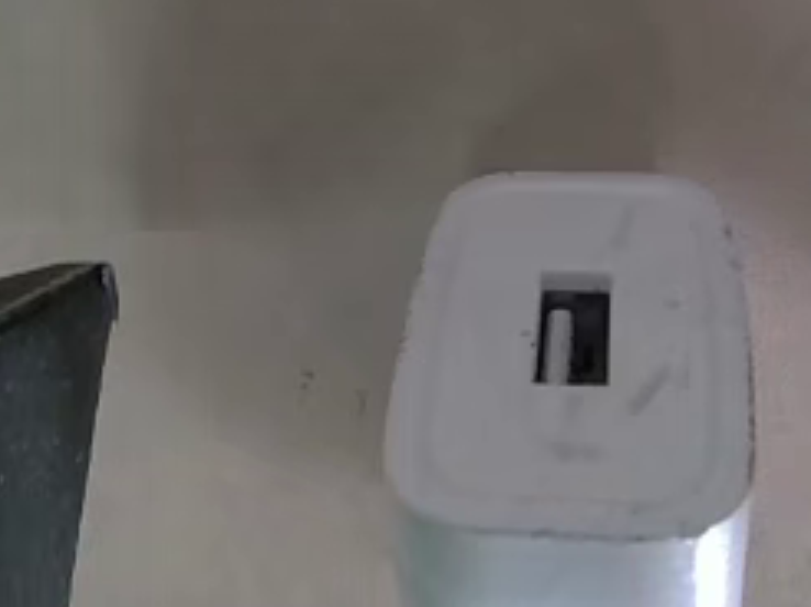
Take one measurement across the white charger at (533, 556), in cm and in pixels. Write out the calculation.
Physical size ≈ 2.0 cm
Opposite edges: (405, 558), (744, 553)
Size in the image = √((744 - 405)² + (558 - 553)²) = 339 px
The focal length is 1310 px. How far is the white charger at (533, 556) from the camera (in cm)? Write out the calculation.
Distance = focal length · physical size / size in the image = 1310 · 2.0 / 339 = 7.7 cm
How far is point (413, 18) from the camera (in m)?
0.10
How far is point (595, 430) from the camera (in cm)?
7.9
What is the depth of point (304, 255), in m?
0.11
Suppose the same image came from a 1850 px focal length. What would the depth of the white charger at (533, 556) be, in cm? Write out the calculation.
Distance = focal length · physical size / size in the image = 1850 · 2.0 / 339 = 10.9 cm
